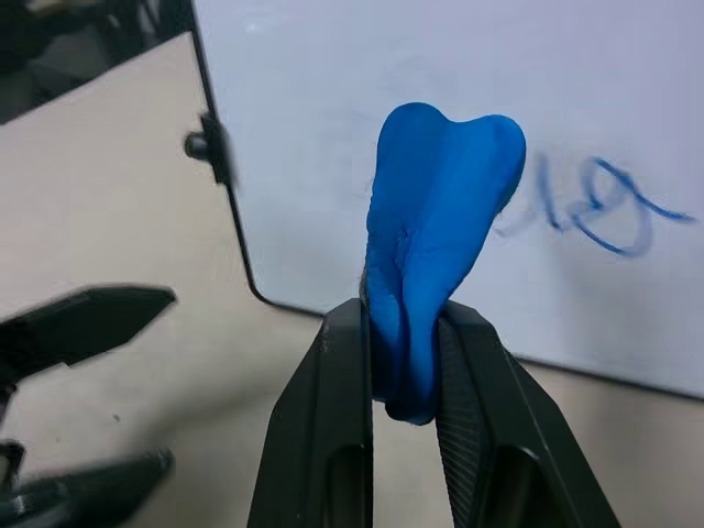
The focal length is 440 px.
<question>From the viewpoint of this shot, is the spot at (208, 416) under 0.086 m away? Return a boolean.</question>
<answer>False</answer>
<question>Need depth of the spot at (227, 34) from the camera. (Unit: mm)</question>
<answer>Roughly 169 mm.</answer>
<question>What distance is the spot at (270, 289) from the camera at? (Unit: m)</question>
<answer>Roughly 0.248 m.</answer>
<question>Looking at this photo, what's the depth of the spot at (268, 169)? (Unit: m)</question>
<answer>Roughly 0.200 m.</answer>
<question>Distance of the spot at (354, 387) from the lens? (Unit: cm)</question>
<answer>Roughly 6.6 cm.</answer>
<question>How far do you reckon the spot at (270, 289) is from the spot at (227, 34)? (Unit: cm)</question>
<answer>Roughly 13.1 cm.</answer>
